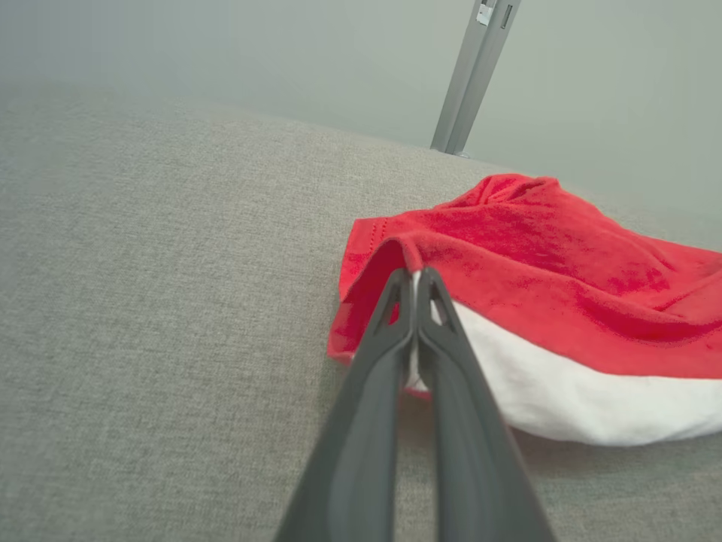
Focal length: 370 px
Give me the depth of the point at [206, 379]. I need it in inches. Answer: 6.4 in
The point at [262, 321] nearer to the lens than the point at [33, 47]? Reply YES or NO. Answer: YES
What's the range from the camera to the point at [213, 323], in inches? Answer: 7.1 in
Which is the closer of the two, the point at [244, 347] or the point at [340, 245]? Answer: The point at [244, 347]
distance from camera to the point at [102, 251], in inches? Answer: 7.8 in
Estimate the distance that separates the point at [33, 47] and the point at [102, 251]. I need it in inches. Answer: 26.8 in
